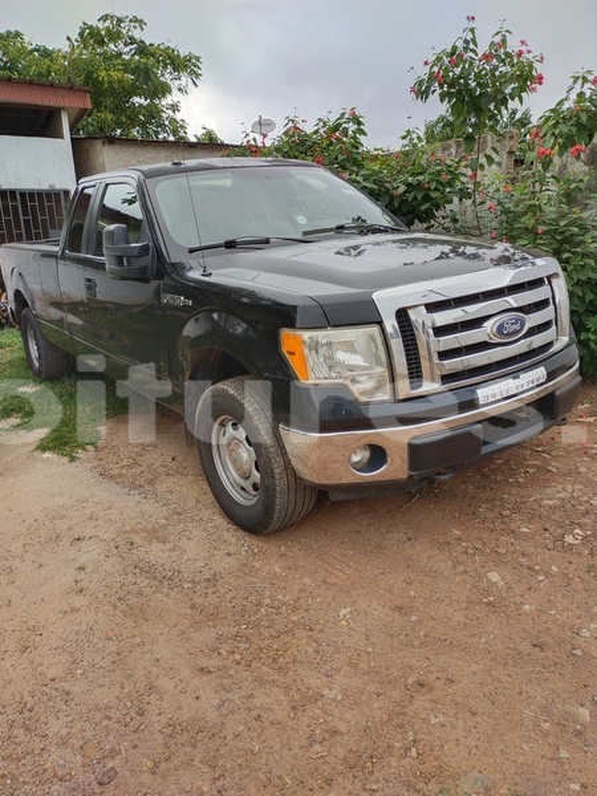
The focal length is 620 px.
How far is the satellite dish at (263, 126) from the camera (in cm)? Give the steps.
Edge pixels: (252, 123), (274, 130)
Physical size ≈ 25.2 cm
Apparent size = sqrt((274 - 252)^2 + (130 - 123)^2) = 23 px
Depth = focal length * physical size / apparent size = 620 * 25.2 / 23 = 679.3 cm
